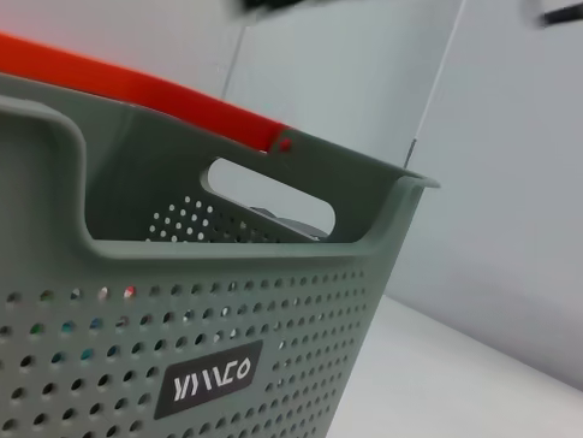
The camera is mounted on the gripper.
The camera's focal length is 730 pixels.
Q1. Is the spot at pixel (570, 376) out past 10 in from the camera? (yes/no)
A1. Yes

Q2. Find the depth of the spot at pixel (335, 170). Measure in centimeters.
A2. 47 cm

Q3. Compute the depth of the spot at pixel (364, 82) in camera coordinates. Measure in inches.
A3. 31 in

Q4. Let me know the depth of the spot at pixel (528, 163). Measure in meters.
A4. 0.88 m

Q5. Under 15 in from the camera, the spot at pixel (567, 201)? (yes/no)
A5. No

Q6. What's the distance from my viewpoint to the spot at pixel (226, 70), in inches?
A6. 24 in

